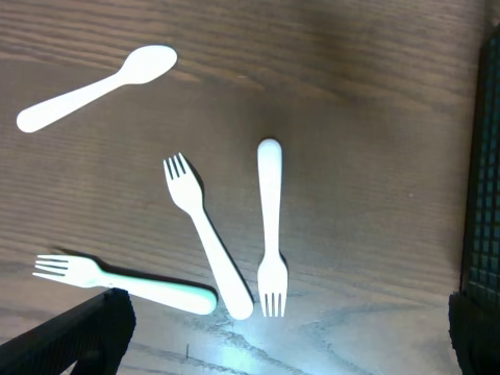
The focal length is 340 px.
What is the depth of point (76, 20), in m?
0.324
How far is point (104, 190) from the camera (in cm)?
31.0
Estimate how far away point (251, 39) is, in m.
0.325
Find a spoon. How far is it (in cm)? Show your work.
Position in the image: (150, 61)
Edges: (18, 127), (173, 50)
Size in the image = sqrt((173 - 18)**2 + (127 - 50)**2) = 173 px
True size ~ 16.2 cm
Distance = focal length * true size / size in the image = 340 * 16.2 / 173 = 31.8 cm
